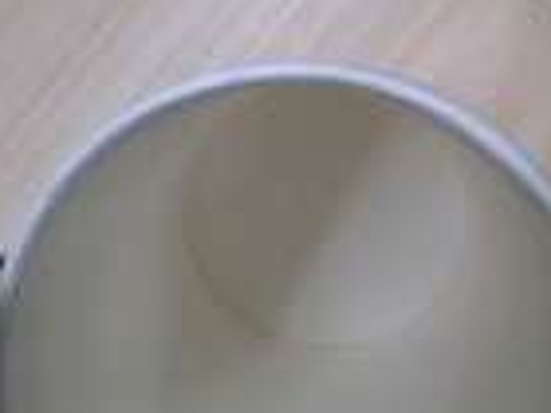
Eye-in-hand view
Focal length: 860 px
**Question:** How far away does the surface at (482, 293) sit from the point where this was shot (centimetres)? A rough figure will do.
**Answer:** around 12 centimetres

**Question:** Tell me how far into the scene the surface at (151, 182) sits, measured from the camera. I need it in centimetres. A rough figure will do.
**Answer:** around 11 centimetres

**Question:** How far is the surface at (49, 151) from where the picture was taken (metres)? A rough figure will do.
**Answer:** around 0.19 metres

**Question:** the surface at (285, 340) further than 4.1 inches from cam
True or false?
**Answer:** true

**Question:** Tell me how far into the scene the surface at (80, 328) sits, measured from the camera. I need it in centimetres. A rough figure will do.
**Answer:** around 10 centimetres

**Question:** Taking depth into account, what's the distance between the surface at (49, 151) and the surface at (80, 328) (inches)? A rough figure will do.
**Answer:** around 4 inches

